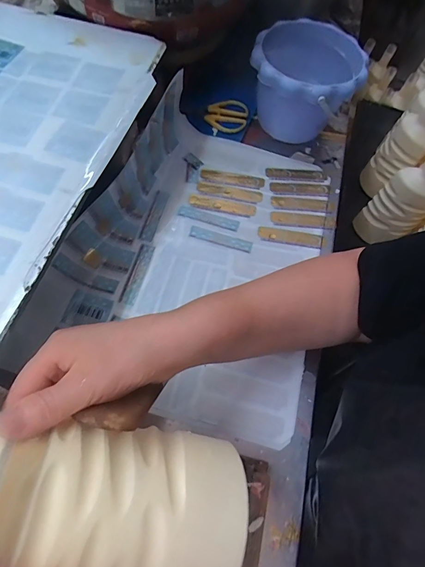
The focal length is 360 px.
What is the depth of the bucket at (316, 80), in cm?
49.4
